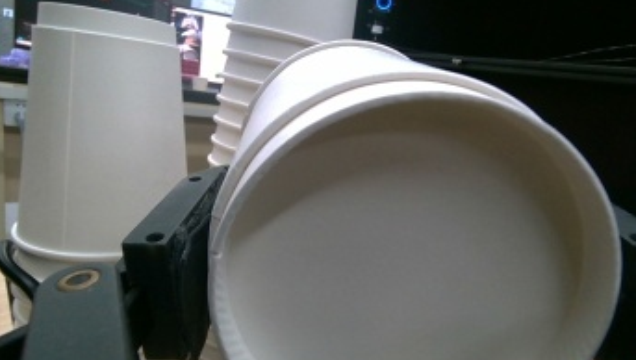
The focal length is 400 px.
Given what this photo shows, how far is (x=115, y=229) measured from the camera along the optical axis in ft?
0.622

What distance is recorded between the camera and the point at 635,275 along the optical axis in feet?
0.231

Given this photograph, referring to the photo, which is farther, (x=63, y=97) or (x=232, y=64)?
(x=232, y=64)

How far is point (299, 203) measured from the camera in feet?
0.235

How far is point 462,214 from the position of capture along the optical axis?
0.235 feet

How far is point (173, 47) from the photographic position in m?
0.205

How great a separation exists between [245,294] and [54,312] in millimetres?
30

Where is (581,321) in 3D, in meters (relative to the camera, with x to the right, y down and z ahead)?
(0.050, 0.027, 0.074)

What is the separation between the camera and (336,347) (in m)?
0.077

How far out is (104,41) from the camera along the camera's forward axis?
6.89 inches

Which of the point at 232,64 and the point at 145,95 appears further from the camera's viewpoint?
the point at 232,64

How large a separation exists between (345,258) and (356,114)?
0.027m

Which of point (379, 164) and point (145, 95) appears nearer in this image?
point (379, 164)

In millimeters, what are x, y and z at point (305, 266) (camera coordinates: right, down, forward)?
(-2, 16, 74)

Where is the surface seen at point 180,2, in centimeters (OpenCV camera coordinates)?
(-66.1, -85.6, 197.7)

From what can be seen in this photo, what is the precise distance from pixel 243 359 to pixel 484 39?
1.462 metres

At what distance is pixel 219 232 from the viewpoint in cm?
7.0

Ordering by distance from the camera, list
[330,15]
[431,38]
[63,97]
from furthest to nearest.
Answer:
[431,38], [330,15], [63,97]

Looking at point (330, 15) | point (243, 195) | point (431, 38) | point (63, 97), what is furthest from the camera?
point (431, 38)

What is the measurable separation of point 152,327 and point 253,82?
0.628 feet

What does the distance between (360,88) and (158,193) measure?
16.1cm

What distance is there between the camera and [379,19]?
1541 mm

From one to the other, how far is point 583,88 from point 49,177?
3.941 ft
